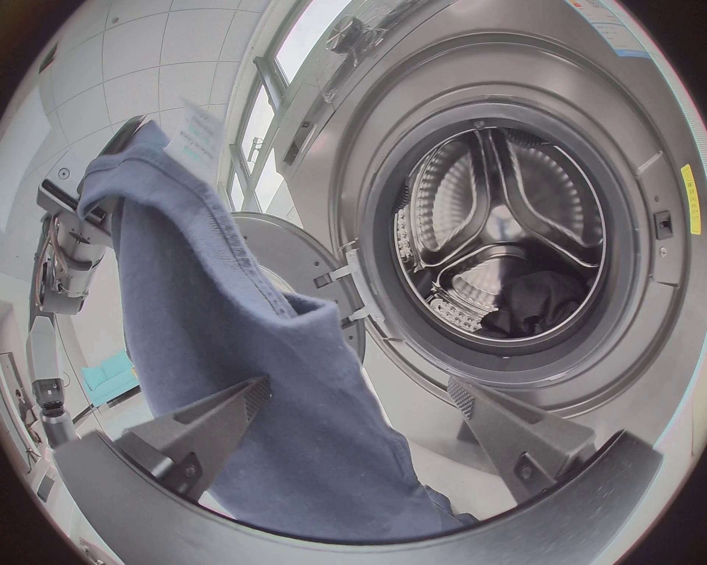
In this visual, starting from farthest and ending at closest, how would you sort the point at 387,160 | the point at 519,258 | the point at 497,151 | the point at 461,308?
the point at 461,308 > the point at 519,258 > the point at 497,151 > the point at 387,160

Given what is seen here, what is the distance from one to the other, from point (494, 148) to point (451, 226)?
21.1 cm

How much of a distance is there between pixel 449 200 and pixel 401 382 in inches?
16.99

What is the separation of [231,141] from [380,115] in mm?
3506

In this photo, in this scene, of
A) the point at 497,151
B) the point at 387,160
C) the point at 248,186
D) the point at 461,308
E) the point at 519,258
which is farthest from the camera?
the point at 248,186

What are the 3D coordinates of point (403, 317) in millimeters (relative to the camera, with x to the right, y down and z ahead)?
(76, 56, 288)

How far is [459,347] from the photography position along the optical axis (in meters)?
0.268

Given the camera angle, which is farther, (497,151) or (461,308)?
(461,308)

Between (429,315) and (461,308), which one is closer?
(429,315)

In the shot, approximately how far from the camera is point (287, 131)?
288 millimetres

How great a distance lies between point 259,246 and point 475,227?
0.451 metres

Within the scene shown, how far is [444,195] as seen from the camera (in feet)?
1.419

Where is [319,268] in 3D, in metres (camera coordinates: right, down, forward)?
(-0.054, -0.020, 0.292)

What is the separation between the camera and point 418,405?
0.322m

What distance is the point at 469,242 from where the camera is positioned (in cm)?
41.8

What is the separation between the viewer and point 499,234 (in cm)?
35.4

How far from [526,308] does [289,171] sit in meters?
0.495

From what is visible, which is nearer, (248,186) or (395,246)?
(395,246)

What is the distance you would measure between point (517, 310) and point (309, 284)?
343mm

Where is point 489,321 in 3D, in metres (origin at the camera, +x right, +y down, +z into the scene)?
(0.272, 0.080, 0.330)

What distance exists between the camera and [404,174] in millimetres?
221

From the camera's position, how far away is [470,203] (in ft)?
1.247

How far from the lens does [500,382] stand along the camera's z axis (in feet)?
0.609
